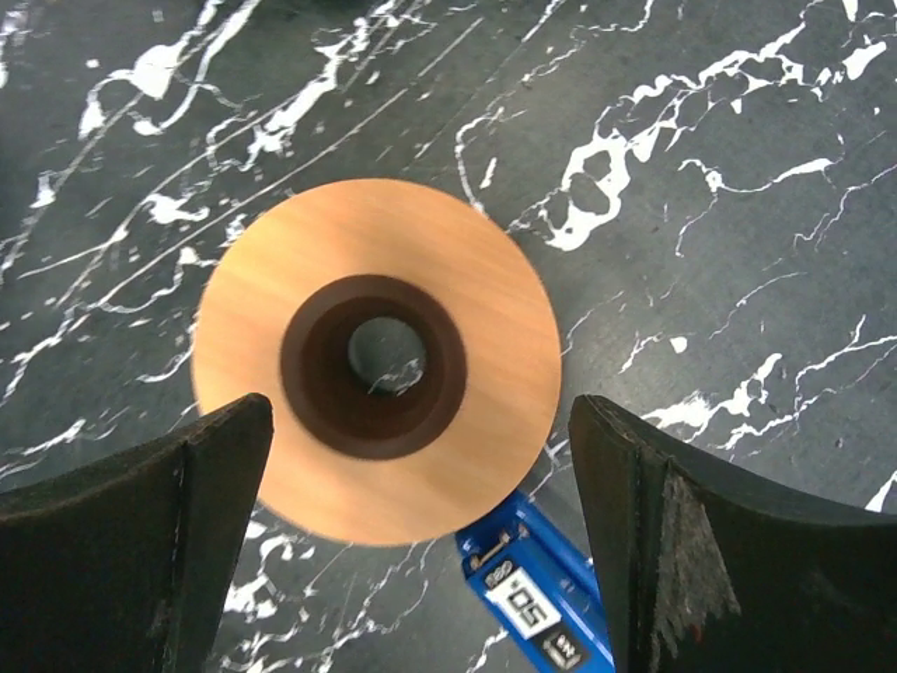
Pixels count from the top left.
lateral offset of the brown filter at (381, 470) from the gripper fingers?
0.014 meters left
